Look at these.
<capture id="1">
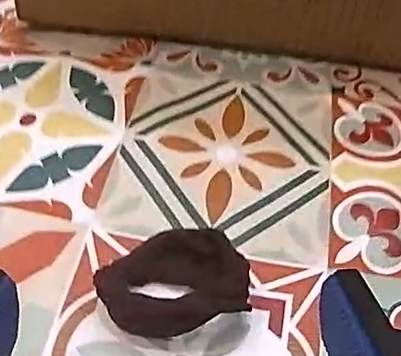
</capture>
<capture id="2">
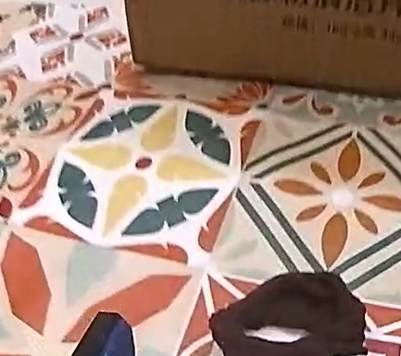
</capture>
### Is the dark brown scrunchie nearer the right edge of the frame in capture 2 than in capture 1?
Yes.

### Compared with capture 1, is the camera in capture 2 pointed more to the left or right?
Left.

